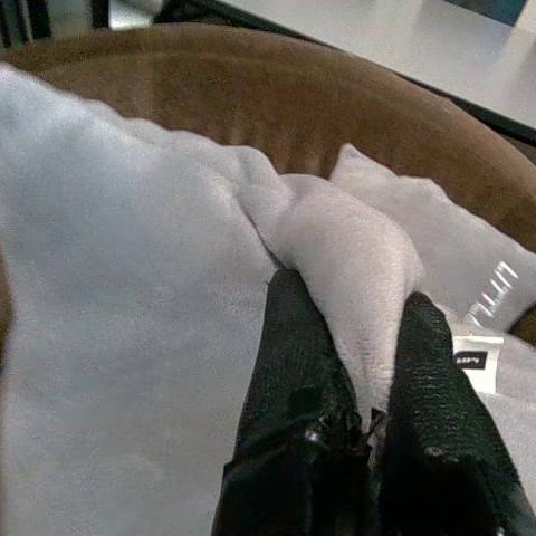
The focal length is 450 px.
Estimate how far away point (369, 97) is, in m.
0.582
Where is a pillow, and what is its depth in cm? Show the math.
Pixel: (484, 274)
Edges: (331, 175), (531, 305)
Span in the image = √((531 − 331)² + (305 − 175)²) = 239 px
Real span ≈ 26.5 cm
Distance from the camera = focal length × real span ÷ span in the image = 450 × 26.5 ÷ 239 = 49.9 cm
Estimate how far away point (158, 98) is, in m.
0.547
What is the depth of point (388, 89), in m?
0.592
